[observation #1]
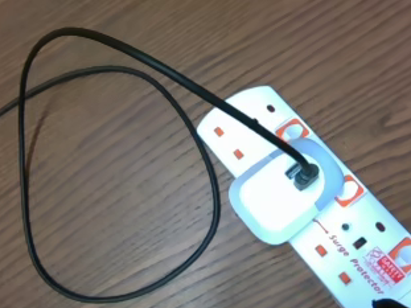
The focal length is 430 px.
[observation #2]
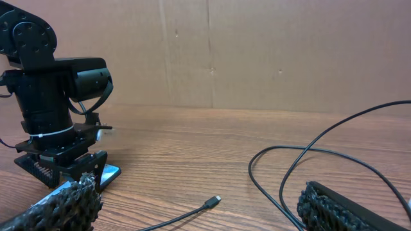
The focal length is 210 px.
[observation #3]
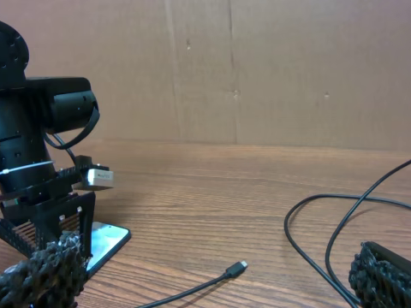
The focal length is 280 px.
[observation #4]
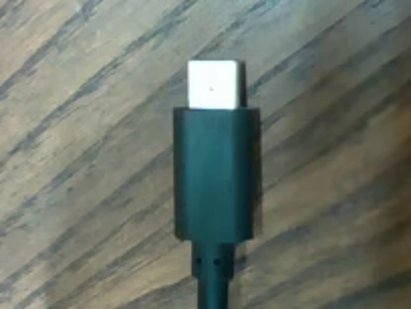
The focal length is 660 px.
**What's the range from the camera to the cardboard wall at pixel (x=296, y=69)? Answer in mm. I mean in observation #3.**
Approx. 545 millimeters

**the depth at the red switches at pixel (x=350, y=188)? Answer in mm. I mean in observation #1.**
Approx. 298 millimeters

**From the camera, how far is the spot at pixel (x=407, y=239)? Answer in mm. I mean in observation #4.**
Approx. 97 millimeters

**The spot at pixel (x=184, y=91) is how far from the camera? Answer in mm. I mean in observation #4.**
Approx. 106 millimeters

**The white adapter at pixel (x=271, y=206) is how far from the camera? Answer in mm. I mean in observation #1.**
Approx. 270 millimeters

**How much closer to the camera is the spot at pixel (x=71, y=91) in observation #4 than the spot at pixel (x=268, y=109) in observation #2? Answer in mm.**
497 millimeters

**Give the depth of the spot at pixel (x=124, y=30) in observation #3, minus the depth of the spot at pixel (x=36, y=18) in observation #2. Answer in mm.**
381 millimeters

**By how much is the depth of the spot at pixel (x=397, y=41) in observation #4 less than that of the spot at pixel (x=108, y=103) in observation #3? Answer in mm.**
646 millimeters

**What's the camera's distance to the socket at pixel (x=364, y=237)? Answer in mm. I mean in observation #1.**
Approx. 288 millimeters

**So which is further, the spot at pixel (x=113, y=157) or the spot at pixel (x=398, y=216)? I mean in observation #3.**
The spot at pixel (x=113, y=157)

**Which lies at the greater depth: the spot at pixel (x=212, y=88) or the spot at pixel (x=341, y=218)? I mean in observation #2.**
The spot at pixel (x=212, y=88)

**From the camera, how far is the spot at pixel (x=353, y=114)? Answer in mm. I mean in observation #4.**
Approx. 97 millimeters

